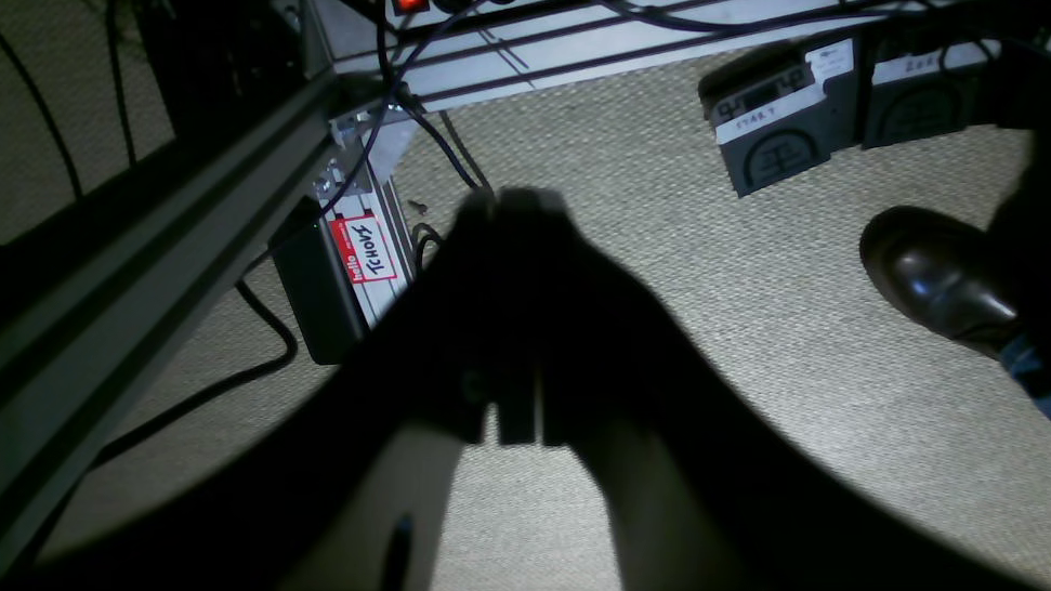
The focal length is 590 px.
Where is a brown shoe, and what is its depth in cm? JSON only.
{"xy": [938, 278], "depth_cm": 59.1}
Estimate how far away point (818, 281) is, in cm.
66.2
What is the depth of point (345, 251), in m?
0.597
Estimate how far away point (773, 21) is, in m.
0.474
